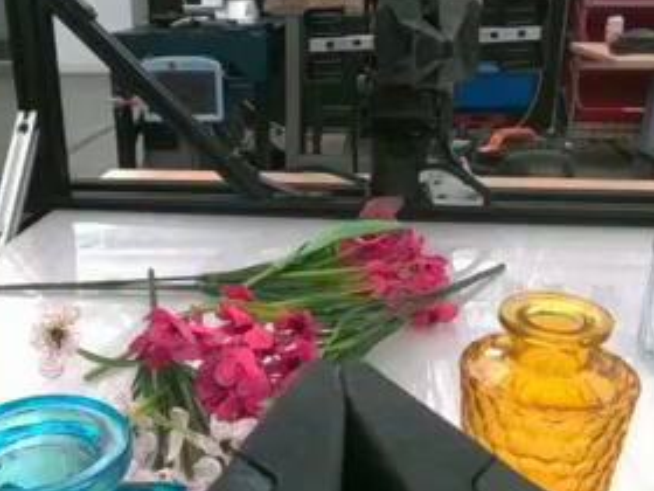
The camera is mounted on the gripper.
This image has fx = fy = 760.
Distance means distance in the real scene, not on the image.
Report the point-to-point distance between point (564, 3) and point (290, 19). 182.2 centimeters.
Estimate the true distance between point (620, 185) and point (587, 480). 61.8 centimeters.
Distance, point (164, 227) to point (22, 148)? 16.4 centimeters.
Estimate the camera's range to point (620, 185). 86.7 centimeters.
Can you tell how far point (564, 3) is from the camera? 392.9 centimeters.
